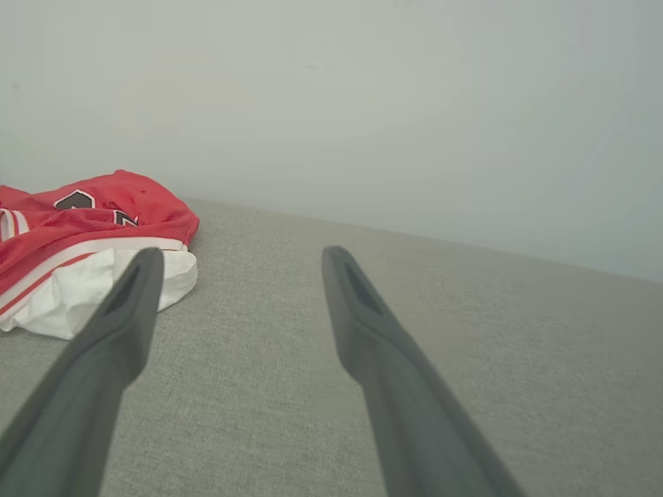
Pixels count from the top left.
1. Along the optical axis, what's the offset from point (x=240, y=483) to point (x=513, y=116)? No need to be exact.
Point (x=513, y=116) is farther by 15 inches.
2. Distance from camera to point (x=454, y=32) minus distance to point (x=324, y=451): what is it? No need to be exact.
13 inches behind.
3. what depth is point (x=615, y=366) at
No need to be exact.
Close to 13 inches.
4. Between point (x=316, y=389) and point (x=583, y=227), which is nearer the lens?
It's point (x=316, y=389).
